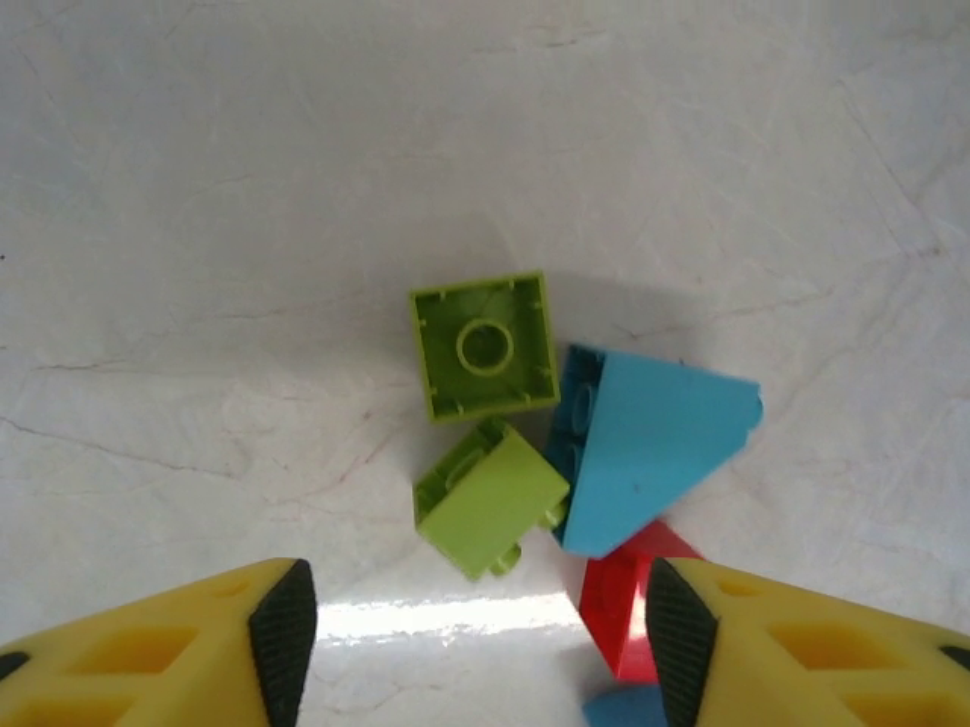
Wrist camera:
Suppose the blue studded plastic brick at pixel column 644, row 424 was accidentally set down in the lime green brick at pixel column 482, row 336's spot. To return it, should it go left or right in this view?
right
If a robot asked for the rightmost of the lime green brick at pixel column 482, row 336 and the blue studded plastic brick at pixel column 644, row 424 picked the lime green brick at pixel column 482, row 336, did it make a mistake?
yes
